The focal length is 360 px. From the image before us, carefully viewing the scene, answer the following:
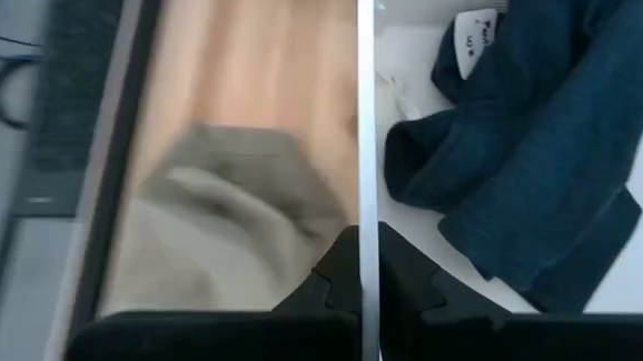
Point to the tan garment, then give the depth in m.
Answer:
(224, 229), 0.295 m

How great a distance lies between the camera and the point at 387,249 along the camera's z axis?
83mm

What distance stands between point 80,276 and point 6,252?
1.222m

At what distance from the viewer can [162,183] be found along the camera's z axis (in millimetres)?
312

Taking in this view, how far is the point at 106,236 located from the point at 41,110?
1.219 ft

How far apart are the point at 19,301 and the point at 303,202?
135.0 cm

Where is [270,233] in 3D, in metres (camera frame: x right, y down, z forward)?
(-0.038, 0.040, 0.275)

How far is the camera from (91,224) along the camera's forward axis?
35.4cm

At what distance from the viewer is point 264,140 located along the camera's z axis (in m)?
0.348

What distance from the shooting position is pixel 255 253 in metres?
0.282

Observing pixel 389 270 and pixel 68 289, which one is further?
pixel 68 289

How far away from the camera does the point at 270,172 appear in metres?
0.328

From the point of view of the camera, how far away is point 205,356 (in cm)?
3.6

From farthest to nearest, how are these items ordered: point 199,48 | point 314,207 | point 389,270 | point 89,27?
1. point 89,27
2. point 199,48
3. point 314,207
4. point 389,270

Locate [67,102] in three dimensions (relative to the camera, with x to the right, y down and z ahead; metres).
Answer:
(-0.401, -0.123, 0.581)

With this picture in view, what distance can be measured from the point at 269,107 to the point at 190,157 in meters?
0.090

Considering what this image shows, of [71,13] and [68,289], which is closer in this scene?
[68,289]

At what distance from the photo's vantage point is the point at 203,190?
11.92 inches
